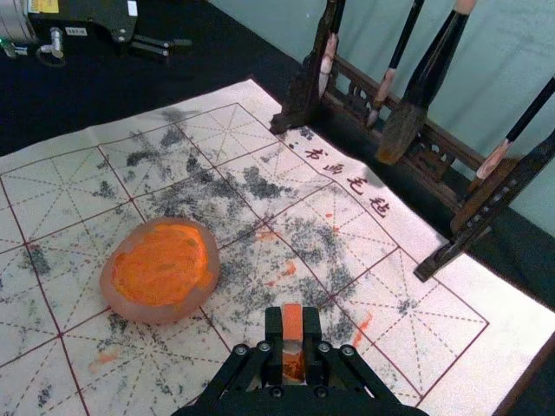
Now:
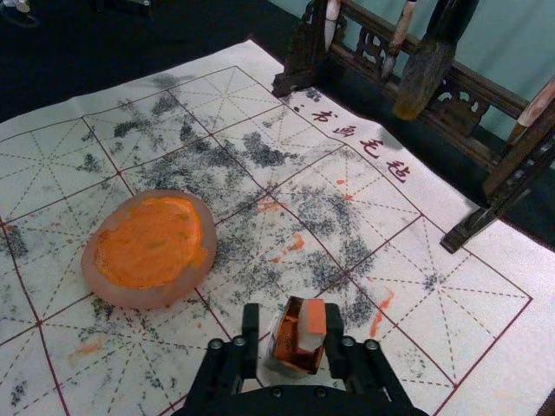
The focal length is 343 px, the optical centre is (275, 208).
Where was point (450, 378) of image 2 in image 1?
[417, 390]
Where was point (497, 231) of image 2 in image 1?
[462, 264]
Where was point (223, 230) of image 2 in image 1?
[224, 256]
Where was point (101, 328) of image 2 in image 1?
[116, 340]
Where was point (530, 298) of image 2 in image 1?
[487, 323]
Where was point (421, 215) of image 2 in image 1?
[397, 247]
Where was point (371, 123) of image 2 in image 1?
[357, 162]
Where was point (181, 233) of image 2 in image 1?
[189, 257]
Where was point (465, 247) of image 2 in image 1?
[434, 277]
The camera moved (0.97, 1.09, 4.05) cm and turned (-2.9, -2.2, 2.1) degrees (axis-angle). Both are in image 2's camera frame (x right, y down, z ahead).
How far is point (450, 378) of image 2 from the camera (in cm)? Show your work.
Match in image 1: (417, 390)
Lens distortion: small
Corrected for the turn = (417, 390) rotated by (2.9, 2.2, -2.1) degrees = (435, 366)
Shift in x = 435 - 450 = -15 px
Pixels from centre = 435 - 275 = 160 px
Depth = (focal length * move right - pixels from centre * move ahead) / shift = (343 * 0.97 - 160 * 4.05) / (-15) = (332.71 - 648) / (-15) = -315.29 / (-15) = 21.0 cm
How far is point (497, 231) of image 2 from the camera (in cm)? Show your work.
Match in image 1: (462, 264)
Lens distortion: small
Corrected for the turn = (462, 264) rotated by (2.9, 2.2, -2.1) degrees = (480, 240)
Shift in x = 480 - 497 = -17 px
Pixels from centre = 480 - 275 = 205 px
Depth = (focal length * move right - pixels from centre * move ahead) / shift = (343 * 0.97 - 205 * 4.05) / (-17) = (332.71 - 830.25) / (-17) = -497.54 / (-17) = 29.3 cm
